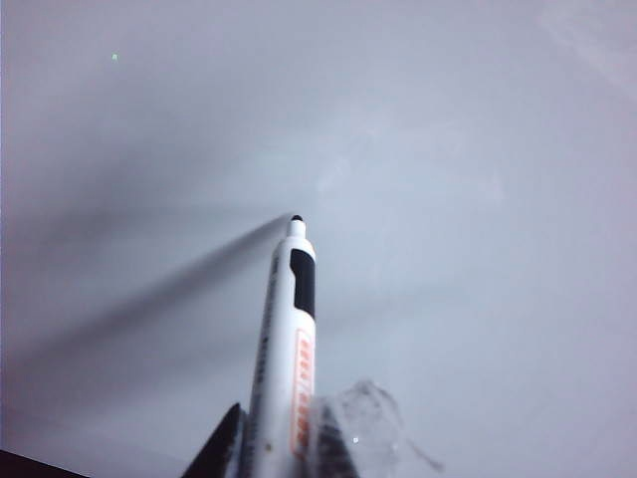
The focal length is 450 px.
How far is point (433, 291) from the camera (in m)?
0.200
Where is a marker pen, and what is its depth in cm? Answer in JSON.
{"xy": [275, 445], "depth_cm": 8.8}
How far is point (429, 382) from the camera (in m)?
0.233
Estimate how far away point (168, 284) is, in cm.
22.5
